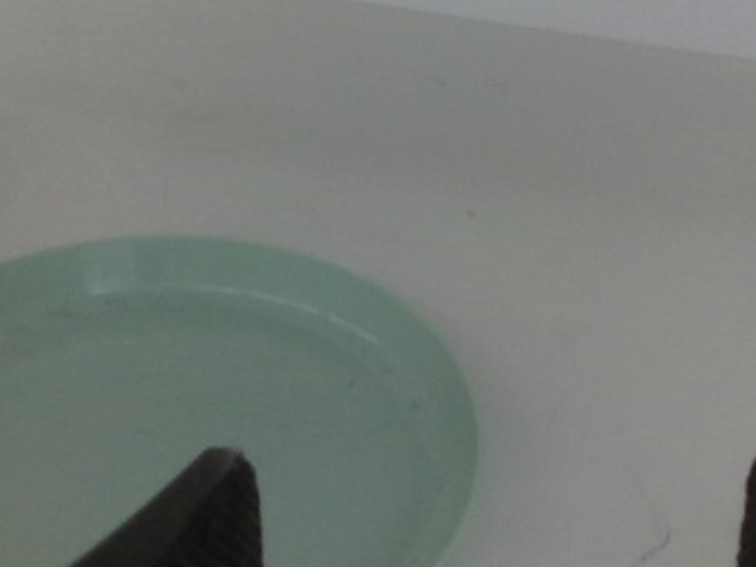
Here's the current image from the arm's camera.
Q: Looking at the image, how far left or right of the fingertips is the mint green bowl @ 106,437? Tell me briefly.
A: About 11.1 cm left, I think.
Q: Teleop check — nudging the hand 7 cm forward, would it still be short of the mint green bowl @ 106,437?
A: yes
